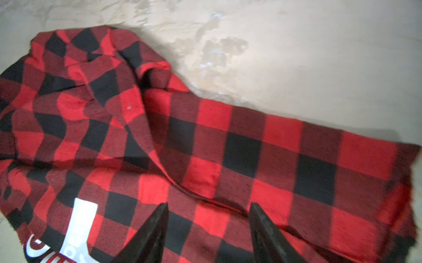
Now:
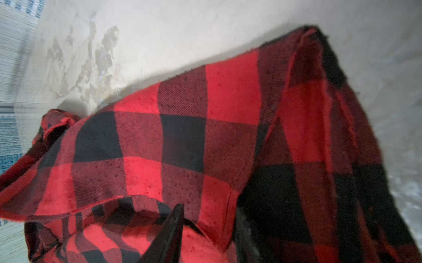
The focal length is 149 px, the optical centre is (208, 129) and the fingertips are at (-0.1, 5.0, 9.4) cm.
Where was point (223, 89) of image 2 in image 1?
[354, 154]
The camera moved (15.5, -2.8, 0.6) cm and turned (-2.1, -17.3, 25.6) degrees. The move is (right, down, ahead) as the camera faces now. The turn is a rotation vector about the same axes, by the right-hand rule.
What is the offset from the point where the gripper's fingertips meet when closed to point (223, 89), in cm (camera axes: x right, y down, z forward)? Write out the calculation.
Same point in image 1: (354, 154)
Lens distortion: small
Corrected for the turn = (354, 154) rotated by (2.1, 17.3, -25.6) degrees = (477, 48)
Shift in x = 477 − 223 = 254 px
Pixels from centre = 477 − 208 = 269 px
Depth = (focal length × move right − pixels from centre × move ahead) ÷ shift = (149 × 15.5 − 269 × 0.6) ÷ 254 = (2309.5 − 161.4) ÷ 254 = 2148.1 ÷ 254 = 8.5 cm
Right of the camera ≈ 0.8 cm
Down from the camera ≈ -2.1 cm
Offset = (right, down, depth) − fingertips = (0.8, -2.1, 8.5) − (-0.1, 5.0, 9.4) = (0.9, -7.1, -0.9) cm
Would closing now pinch that exact spot? no
